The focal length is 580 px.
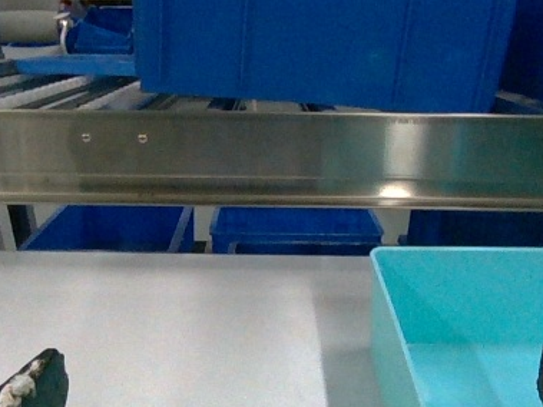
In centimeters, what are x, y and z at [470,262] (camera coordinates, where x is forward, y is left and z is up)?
(48.7, -16.7, -5.0)

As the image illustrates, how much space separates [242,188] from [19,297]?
259mm

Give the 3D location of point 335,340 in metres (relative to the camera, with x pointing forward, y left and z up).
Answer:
(0.534, -0.060, -0.128)

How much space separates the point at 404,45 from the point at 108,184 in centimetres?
38.1

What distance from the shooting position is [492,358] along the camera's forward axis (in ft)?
1.660

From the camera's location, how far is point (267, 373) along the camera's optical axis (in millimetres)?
491

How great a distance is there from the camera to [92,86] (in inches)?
41.86

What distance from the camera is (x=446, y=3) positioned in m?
0.680

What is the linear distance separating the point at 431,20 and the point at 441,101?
0.318 feet

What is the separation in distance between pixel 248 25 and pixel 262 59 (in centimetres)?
4.3

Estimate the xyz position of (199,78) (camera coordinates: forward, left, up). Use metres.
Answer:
(0.717, 0.089, 0.154)

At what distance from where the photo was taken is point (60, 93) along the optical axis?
3.225ft

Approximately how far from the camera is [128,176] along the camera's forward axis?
1.923 ft

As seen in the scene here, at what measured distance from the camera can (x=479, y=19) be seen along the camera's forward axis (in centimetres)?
68.8

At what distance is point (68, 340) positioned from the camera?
529mm

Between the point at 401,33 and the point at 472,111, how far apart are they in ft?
0.434

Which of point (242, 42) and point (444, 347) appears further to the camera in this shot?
point (242, 42)

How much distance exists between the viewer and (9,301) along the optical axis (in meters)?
0.584

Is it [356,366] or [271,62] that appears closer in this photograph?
[356,366]

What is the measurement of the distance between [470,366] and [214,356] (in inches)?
8.87

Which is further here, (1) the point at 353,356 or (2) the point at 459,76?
(2) the point at 459,76
